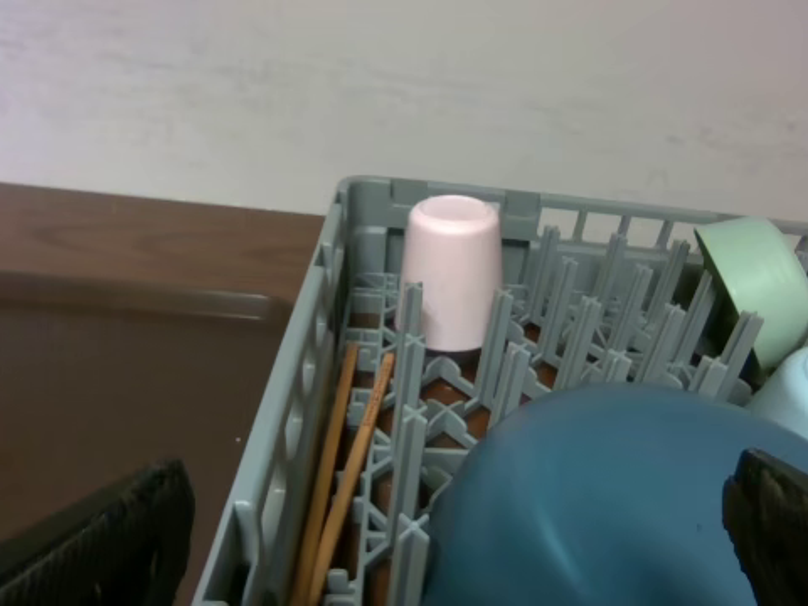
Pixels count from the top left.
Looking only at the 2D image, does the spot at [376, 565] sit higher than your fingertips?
No.
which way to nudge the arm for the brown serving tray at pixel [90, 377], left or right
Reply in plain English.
Pretty sure it's left.
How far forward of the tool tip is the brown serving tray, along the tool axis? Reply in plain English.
Something like 0.217 meters.
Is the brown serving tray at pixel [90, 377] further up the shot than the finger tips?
Yes.
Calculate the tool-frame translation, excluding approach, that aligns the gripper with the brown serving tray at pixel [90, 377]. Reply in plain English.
You'd move 0.228 meters left and 0.115 meters down.
